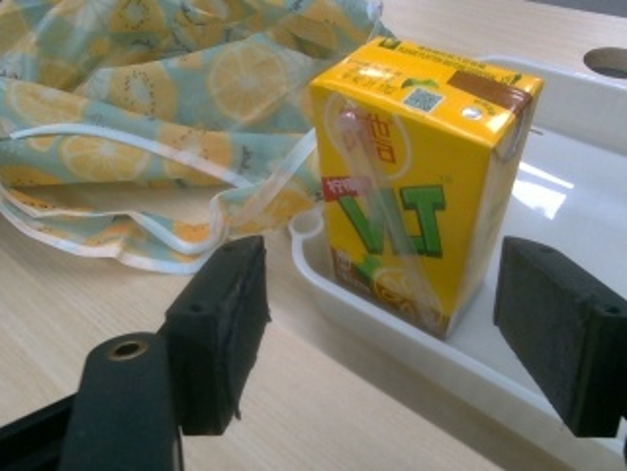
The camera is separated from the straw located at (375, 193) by 153mm.
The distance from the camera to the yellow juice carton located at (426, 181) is 136mm.
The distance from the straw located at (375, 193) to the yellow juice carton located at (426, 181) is 23mm.
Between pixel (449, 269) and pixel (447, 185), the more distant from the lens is pixel (449, 269).
